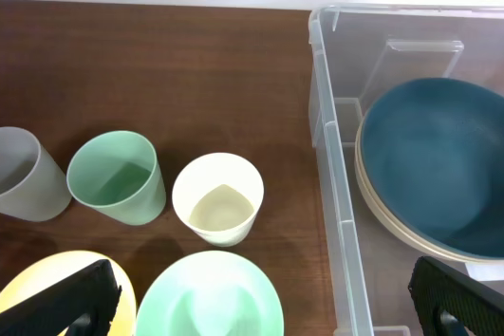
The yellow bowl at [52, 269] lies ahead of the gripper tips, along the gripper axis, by 13.1 centimetres.
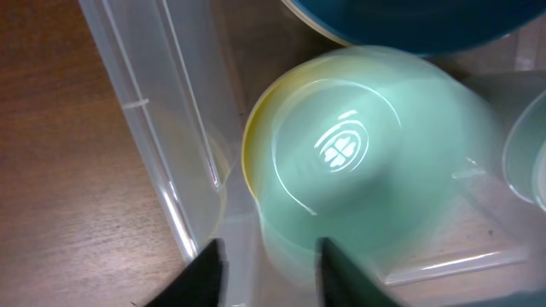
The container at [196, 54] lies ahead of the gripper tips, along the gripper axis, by 15.0 centimetres.
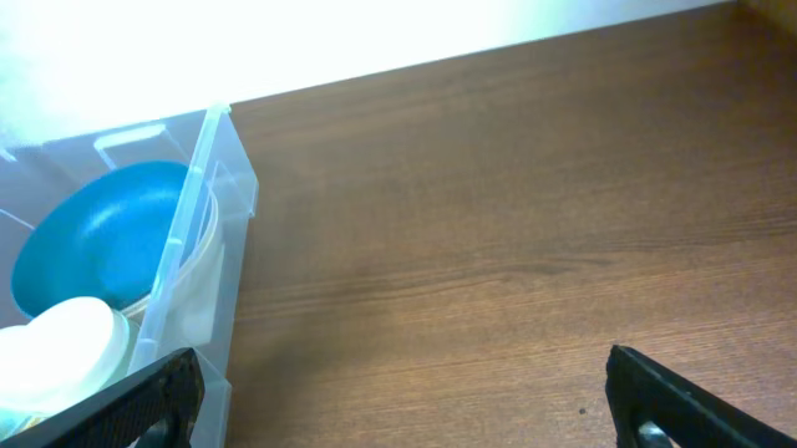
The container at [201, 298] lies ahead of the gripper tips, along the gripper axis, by 26.1 centimetres.
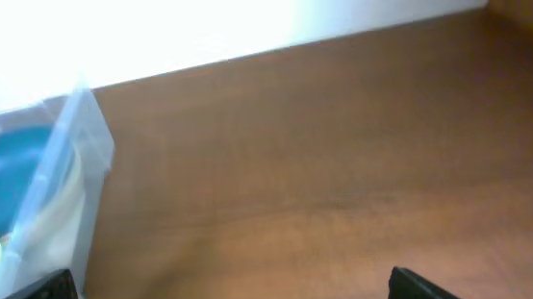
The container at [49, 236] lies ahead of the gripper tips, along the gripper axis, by 23.6 centimetres.
